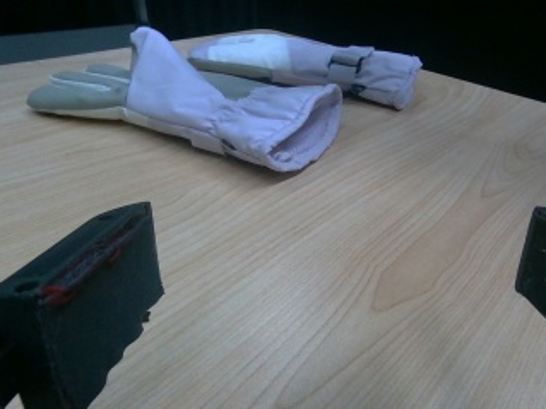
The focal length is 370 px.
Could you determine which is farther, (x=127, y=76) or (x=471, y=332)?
(x=127, y=76)

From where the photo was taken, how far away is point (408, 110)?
35.2cm

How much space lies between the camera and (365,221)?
210mm

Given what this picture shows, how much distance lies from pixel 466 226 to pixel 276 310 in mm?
125

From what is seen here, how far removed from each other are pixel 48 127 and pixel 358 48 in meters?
0.29

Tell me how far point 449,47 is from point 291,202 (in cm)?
39.8

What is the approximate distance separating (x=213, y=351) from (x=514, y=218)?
0.623 ft

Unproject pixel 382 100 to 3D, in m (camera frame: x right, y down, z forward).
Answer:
(0.104, -0.099, 0.346)

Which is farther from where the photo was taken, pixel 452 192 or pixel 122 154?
pixel 122 154

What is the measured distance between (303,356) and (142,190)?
0.473 feet

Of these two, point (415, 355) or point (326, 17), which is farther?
point (326, 17)

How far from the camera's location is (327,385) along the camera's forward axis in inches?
5.19

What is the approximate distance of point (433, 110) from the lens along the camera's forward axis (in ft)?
1.16

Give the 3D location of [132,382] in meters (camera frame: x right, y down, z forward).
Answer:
(-0.049, 0.062, 0.134)

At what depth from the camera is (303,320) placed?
0.15m

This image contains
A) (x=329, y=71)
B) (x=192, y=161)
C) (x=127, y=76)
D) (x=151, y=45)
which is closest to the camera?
(x=192, y=161)

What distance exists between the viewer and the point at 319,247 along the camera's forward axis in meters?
0.19

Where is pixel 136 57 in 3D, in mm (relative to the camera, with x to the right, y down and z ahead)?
(-107, -116, 301)

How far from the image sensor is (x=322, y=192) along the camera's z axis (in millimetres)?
234

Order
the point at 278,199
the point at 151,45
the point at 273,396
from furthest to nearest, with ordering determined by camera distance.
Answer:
the point at 151,45, the point at 278,199, the point at 273,396

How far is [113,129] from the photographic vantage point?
30.3cm

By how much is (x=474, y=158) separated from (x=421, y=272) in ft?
0.48

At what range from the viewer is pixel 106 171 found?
0.25 meters
